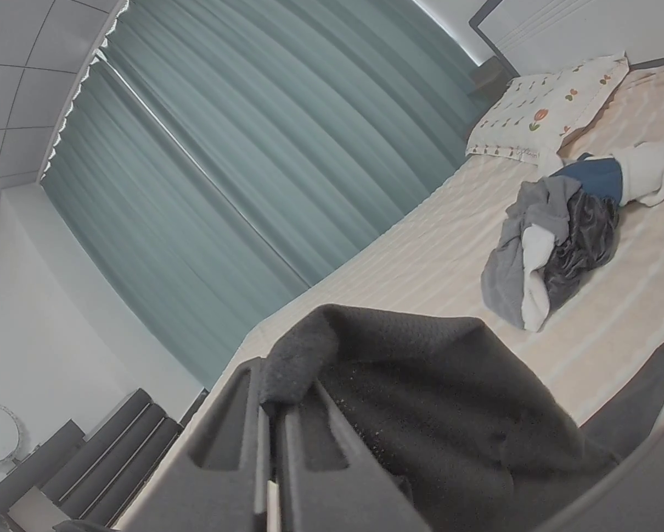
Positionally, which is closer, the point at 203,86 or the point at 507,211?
the point at 507,211

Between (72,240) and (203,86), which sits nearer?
(203,86)

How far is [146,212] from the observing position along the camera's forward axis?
6.316 ft

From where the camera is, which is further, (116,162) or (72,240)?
(72,240)

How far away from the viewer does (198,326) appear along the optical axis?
7.550 ft

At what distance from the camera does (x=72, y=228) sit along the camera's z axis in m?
2.10

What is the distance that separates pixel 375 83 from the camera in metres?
1.44

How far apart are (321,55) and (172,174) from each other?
52.19 inches

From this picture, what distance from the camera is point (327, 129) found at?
1572 millimetres

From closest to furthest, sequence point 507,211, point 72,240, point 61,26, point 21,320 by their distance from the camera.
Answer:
1. point 507,211
2. point 61,26
3. point 21,320
4. point 72,240

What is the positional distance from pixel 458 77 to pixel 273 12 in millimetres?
1179

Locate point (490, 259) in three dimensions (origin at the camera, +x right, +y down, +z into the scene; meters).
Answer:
(0.311, -0.005, 0.546)

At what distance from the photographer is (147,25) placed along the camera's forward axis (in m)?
1.30

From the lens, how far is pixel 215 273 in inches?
81.10

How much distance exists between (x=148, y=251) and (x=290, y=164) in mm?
1446

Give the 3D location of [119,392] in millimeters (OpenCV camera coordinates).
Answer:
(-1907, 1298, 2153)

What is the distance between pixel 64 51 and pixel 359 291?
266.7 centimetres

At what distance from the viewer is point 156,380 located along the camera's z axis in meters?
2.26

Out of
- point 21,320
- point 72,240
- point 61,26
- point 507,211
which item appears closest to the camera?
point 507,211

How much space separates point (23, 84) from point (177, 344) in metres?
2.65

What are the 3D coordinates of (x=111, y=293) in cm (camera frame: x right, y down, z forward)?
(-209.7, 35.7, 225.1)

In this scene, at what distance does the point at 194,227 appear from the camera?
6.327ft

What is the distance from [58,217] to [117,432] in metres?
2.18
